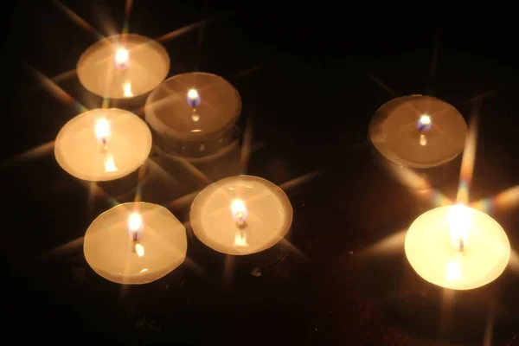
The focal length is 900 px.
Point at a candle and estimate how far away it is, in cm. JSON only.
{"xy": [457, 247], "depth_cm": 32.2}
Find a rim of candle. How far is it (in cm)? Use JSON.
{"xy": [460, 251], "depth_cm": 32.2}
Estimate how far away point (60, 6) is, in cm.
43.2
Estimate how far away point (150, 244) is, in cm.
33.0
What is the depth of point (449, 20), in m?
0.41
